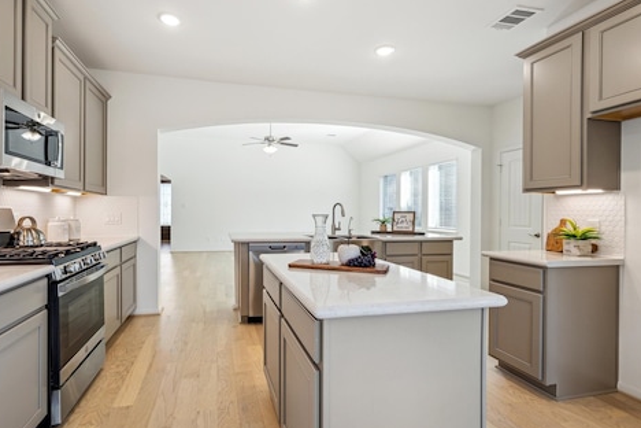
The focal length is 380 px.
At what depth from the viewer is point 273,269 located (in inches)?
79.1

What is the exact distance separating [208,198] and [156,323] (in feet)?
20.2

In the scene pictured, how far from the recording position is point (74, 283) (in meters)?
2.07

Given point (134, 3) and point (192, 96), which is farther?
point (192, 96)

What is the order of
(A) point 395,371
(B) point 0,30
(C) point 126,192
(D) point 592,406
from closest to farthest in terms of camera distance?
(A) point 395,371 < (B) point 0,30 < (D) point 592,406 < (C) point 126,192

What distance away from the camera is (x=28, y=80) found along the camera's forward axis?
2.10 m

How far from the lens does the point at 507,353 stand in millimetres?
2820

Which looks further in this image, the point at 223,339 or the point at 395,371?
the point at 223,339

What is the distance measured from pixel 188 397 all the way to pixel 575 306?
99.5 inches

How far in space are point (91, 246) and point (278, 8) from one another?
2132 mm

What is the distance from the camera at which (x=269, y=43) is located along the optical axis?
129 inches

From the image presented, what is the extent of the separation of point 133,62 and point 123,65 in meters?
0.16

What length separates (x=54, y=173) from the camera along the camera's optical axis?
2.36 meters

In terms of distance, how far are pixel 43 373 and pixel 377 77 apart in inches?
153

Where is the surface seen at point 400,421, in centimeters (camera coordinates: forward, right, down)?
(139, 28, 74)

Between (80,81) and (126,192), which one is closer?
(80,81)

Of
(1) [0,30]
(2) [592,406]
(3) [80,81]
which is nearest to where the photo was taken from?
(1) [0,30]

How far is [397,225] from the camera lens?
5552mm

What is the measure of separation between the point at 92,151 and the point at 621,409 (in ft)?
14.4

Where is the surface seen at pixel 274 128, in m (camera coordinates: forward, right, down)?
(7.83, -0.99, -1.77)

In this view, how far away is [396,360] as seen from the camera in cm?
139

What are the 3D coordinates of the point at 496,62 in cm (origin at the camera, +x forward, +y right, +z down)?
(393, 171, -149)

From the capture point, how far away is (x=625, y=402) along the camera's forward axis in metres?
2.57
